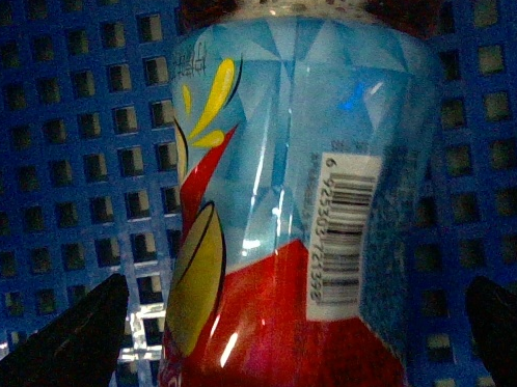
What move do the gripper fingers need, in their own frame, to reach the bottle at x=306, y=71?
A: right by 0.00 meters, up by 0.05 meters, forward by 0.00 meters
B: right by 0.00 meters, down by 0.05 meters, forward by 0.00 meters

A: right by 0.00 meters, up by 0.05 meters, forward by 0.00 meters

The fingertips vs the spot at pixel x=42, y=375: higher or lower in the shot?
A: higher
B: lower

A: higher

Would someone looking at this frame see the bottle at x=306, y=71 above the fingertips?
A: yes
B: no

A: yes

